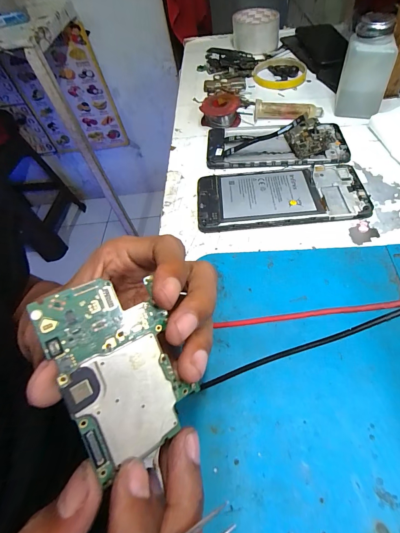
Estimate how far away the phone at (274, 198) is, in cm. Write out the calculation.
Opposite edges: (197, 206), (366, 191)
Real size across the line of sight ≈ 16.5 cm
Size in pixels = sqrt((366 - 197)^2 + (206 - 191)^2) = 170 px
Focal length ≈ 290 px
Distance from the camera = focal length * real size / size in pixels = 290 * 16.5 / 170 = 28.1 cm
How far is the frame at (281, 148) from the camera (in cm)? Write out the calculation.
Opposite edges: (207, 148), (345, 140)
Real size across the line of sight ≈ 15.9 cm
Size in pixels = sqrt((345 - 207)^2 + (148 - 140)^2) = 138 px
Distance from the camera = focal length * real size / size in pixels = 290 * 15.9 / 138 = 33.4 cm
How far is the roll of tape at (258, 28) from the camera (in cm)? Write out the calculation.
Opposite edges: (232, 30), (279, 30)
Real size across the line of sight ≈ 8.5 cm
Size in pixels = 279 - 232 = 47 px
Distance from the camera = focal length * real size / size in pixels = 290 * 8.5 / 47 = 52.4 cm
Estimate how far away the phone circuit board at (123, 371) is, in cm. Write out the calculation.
Opposite edges: (77, 285), (152, 455)
Real size across the line of sight ≈ 6.8 cm
Size in pixels = sqrt((152 - 77)^2 + (455 - 285)^2) = 186 px
Distance from the camera = focal length * real size / size in pixels = 290 * 6.8 / 186 = 10.6 cm
